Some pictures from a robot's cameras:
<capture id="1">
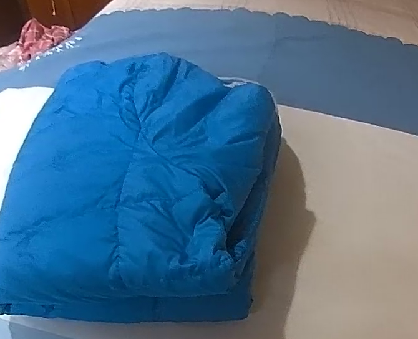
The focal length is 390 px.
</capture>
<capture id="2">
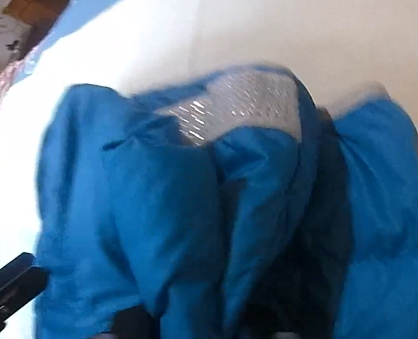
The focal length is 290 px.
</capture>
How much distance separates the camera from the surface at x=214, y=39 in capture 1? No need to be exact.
The surface at x=214, y=39 in capture 1 sits about 0.64 metres away.
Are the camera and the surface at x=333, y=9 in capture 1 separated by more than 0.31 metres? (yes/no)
yes
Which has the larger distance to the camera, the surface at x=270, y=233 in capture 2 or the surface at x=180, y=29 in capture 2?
My answer is the surface at x=180, y=29 in capture 2.
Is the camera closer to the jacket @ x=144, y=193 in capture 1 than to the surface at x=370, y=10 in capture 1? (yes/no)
yes
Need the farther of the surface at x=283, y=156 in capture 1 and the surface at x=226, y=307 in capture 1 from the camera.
The surface at x=283, y=156 in capture 1, it's more distant.
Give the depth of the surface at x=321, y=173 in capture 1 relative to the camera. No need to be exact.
It's 0.41 metres away.
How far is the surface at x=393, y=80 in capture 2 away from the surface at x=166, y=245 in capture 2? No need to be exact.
About 0.19 metres, straight-line.
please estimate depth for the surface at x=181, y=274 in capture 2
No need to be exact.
It's 0.08 metres away.
